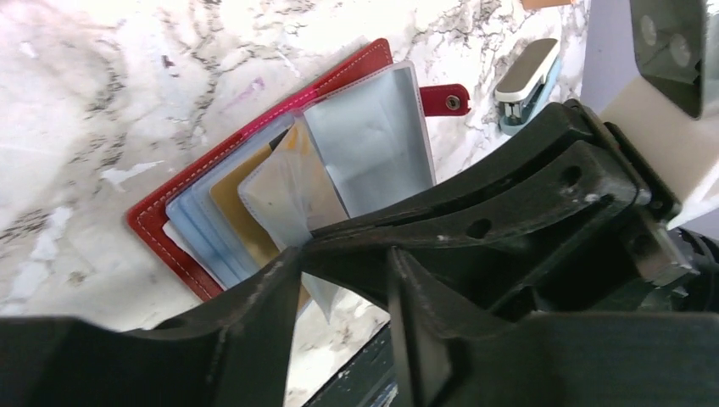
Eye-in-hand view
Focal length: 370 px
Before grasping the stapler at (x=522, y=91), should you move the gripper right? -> Yes
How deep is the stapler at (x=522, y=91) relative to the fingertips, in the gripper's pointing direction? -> Approx. 206 mm
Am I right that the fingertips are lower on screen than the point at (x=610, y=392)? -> No
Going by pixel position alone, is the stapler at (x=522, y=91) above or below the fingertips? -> Above
